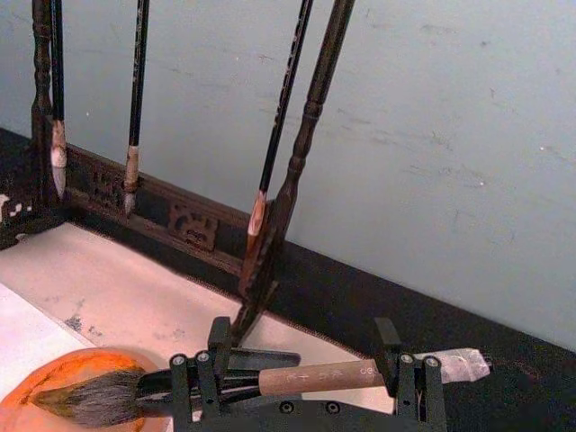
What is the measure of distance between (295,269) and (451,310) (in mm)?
194

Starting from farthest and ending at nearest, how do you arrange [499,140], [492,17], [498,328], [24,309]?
[498,328]
[499,140]
[492,17]
[24,309]

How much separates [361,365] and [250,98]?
1.155 feet

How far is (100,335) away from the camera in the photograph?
0.932 feet

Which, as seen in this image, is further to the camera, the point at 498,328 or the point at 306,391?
the point at 498,328

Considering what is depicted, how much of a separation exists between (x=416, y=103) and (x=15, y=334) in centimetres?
41.8

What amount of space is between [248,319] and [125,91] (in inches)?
15.30

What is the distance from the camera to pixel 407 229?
434 mm

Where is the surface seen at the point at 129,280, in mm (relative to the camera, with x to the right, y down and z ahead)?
(-153, 63, 345)

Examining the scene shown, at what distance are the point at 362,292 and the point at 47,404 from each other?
0.317 m

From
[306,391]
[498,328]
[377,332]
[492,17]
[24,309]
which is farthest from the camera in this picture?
[498,328]

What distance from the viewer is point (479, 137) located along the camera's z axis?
0.371 metres

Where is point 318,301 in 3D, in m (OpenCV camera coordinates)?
(0.035, 0.093, 0.386)

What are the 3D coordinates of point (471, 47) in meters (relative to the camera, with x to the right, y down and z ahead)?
(0.183, -0.167, 0.346)

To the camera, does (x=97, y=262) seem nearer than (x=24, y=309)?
No

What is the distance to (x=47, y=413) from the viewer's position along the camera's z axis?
0.657 ft

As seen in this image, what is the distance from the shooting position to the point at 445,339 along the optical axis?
37.6 cm

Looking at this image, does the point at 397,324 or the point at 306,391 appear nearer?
the point at 306,391

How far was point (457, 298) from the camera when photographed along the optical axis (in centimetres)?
44.2

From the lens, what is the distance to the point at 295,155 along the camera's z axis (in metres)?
0.259

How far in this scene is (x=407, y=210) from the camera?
425 mm

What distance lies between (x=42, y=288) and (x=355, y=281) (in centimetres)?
32.8

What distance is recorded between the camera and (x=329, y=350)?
0.323m
